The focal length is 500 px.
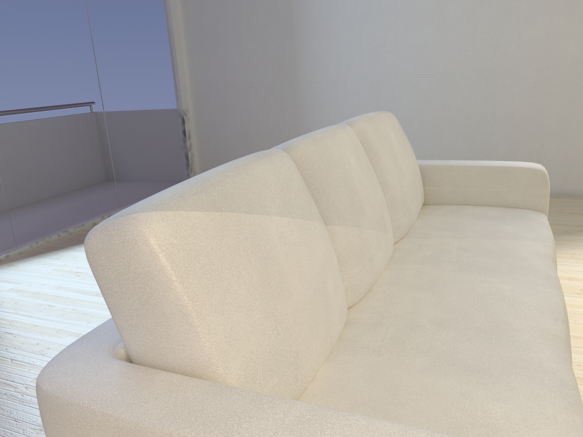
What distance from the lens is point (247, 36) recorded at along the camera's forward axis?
4.58m

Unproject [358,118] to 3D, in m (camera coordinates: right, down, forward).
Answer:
(0.26, -0.39, 1.98)

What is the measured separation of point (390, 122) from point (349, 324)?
1.16 m

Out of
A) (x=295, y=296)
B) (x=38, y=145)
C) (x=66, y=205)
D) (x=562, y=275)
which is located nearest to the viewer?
(x=295, y=296)

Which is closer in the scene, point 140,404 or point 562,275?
point 140,404

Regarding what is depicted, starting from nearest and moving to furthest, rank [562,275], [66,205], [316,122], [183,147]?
[562,275]
[66,205]
[316,122]
[183,147]

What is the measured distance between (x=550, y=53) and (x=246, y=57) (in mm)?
2502

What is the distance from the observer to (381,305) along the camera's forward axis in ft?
4.80

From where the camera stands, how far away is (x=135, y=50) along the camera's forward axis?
14.2 ft

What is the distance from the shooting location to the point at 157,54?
4.58 meters

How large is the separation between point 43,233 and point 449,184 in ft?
9.07

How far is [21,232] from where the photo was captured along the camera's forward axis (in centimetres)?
340

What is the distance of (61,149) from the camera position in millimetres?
3661

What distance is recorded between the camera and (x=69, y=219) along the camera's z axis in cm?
376

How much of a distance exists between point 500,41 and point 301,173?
309 centimetres

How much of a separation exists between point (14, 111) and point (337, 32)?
2.55 meters

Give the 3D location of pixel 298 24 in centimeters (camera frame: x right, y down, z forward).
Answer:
(6, -168, 436)

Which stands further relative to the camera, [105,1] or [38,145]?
[105,1]

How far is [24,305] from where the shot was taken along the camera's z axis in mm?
2549

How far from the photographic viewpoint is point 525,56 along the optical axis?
12.3 feet

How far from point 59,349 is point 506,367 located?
1759mm

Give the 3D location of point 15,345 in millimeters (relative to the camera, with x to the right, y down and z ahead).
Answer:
(-1180, 543, 2155)

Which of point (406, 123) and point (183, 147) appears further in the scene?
point (183, 147)
